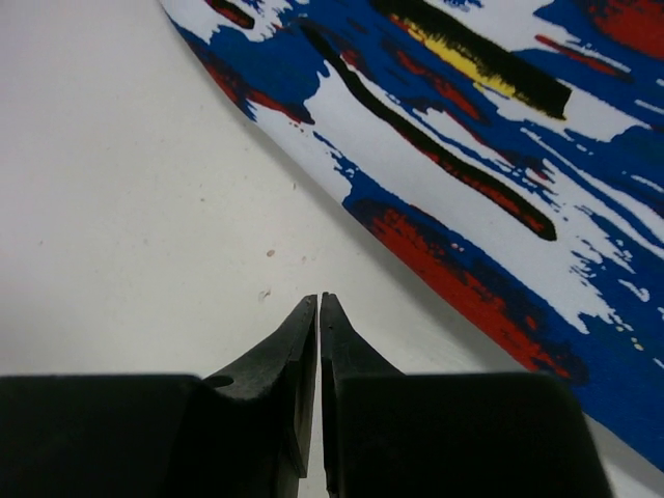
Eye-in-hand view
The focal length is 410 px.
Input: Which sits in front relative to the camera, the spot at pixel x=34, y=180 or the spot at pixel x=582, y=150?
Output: The spot at pixel x=582, y=150.
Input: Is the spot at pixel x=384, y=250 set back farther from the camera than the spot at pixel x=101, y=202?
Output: No.
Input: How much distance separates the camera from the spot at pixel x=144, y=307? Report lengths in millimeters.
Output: Approx. 298 mm.
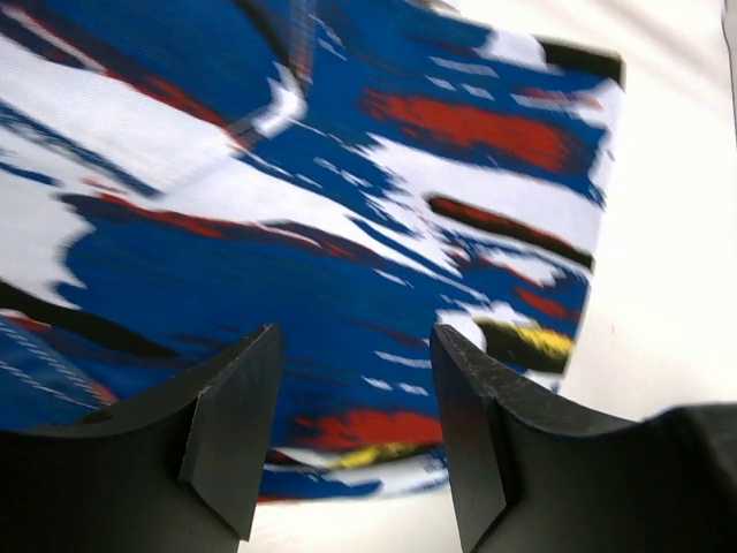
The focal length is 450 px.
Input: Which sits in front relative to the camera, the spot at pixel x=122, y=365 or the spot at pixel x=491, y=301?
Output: The spot at pixel x=122, y=365.
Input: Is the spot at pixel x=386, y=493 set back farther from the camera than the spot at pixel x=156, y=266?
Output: Yes.
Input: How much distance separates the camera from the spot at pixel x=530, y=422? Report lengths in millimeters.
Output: Approx. 66 mm.
